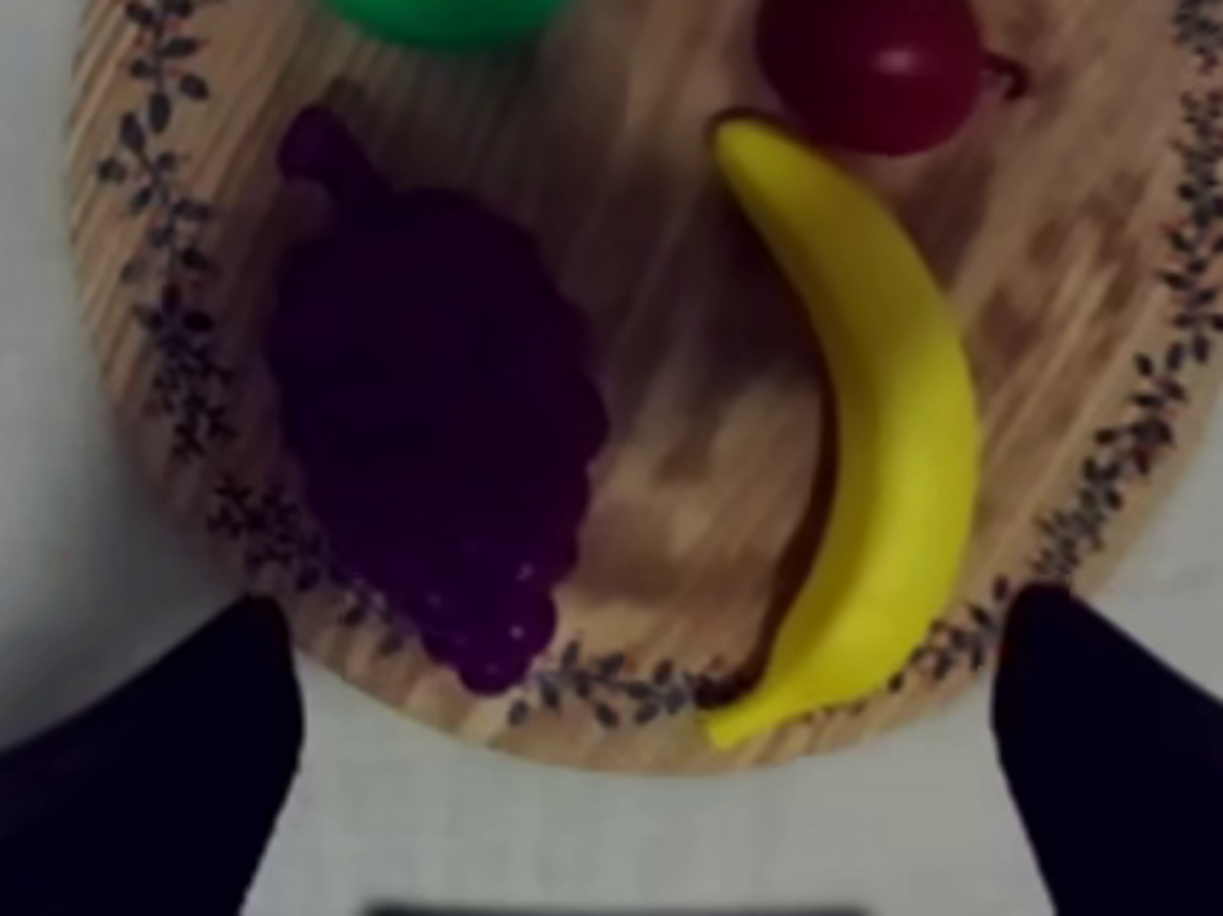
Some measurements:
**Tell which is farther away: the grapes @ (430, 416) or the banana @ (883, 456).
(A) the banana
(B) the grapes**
(A) the banana

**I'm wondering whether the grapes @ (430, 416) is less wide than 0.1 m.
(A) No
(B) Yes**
(B) Yes

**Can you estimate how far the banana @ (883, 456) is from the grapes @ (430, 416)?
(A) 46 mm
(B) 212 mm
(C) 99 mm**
(C) 99 mm

